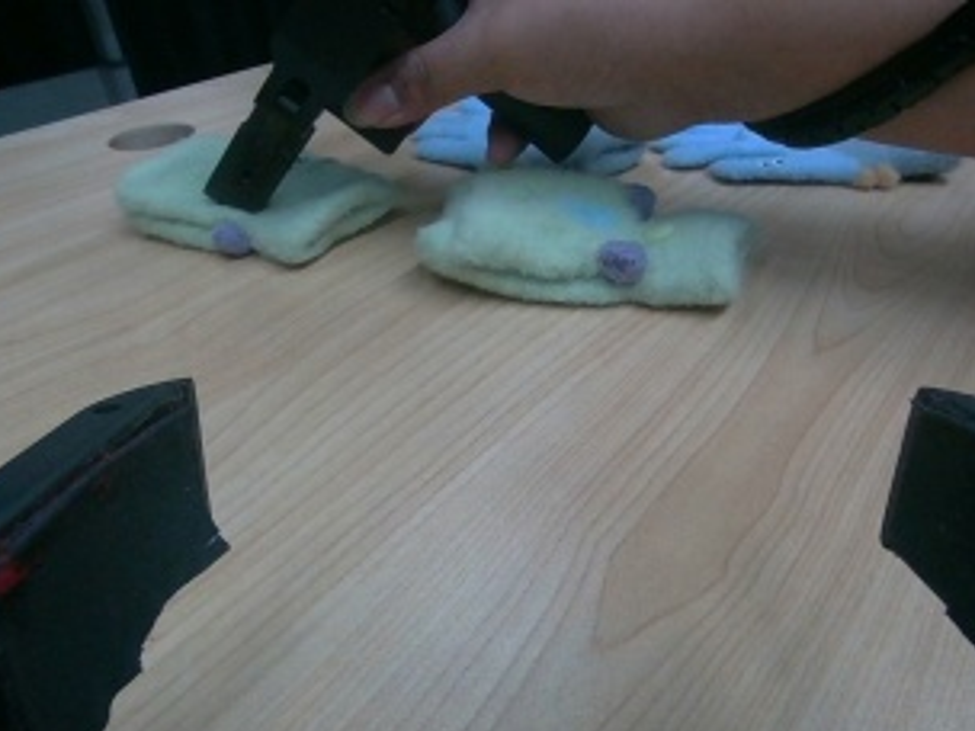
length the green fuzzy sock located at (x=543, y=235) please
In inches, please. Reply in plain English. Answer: My estimate is 4.2 in.
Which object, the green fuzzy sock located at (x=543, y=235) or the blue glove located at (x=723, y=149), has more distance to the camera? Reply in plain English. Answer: The blue glove, it's more distant.
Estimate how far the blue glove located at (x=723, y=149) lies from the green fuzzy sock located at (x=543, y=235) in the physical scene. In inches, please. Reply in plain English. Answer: Straight line: 5.9 in.
